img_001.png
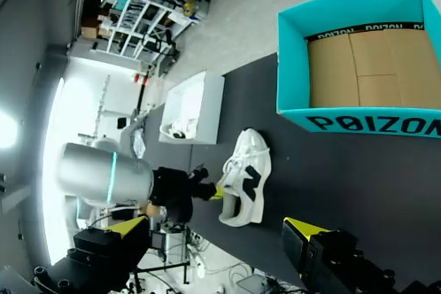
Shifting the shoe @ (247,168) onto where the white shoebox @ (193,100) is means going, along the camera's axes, 205 mm to the left, 308 mm up and 404 mm forward.
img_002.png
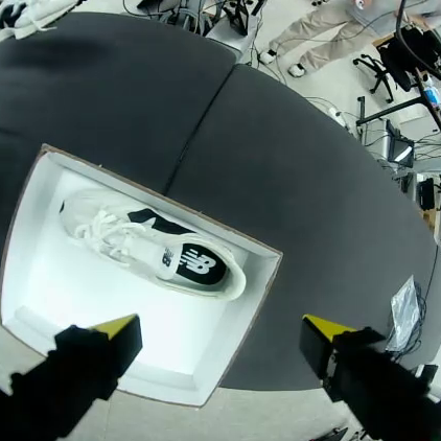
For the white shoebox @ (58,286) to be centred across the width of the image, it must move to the right.
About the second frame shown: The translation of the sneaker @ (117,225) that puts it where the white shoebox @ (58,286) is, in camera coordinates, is 156 mm to the left, 97 mm down and 49 mm forward.
